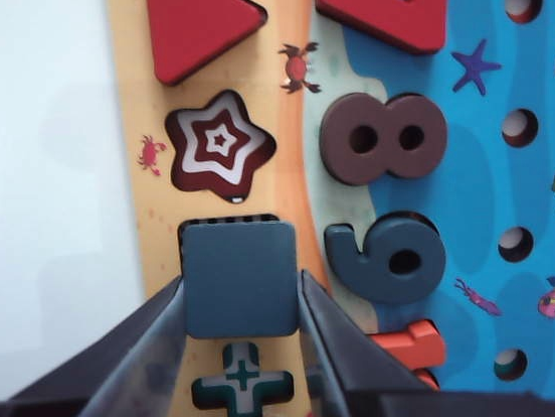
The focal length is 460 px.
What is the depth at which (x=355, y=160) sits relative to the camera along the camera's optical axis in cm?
14.0

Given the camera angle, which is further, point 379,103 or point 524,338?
point 524,338

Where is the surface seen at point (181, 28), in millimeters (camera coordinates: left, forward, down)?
(27, 129, -51)

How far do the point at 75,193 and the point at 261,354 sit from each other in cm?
8.1

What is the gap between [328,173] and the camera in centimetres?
14.8

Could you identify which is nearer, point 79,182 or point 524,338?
point 79,182

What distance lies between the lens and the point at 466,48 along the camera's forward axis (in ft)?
0.47

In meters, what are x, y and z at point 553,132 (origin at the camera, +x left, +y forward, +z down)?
(-0.090, 0.152, -0.025)

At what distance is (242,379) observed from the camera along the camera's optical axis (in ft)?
0.54

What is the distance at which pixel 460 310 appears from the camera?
161 millimetres

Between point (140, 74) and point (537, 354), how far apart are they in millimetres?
167

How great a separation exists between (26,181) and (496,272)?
0.508ft

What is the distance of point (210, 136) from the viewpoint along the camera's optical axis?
147 millimetres

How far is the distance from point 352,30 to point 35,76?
3.72 inches

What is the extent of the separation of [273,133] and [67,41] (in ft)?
0.22

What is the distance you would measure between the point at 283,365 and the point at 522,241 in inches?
3.70

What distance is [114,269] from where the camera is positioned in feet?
0.48

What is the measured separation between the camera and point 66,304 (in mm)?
144

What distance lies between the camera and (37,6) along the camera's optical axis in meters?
0.13

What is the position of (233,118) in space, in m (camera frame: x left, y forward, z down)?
(0.014, 0.146, -0.029)
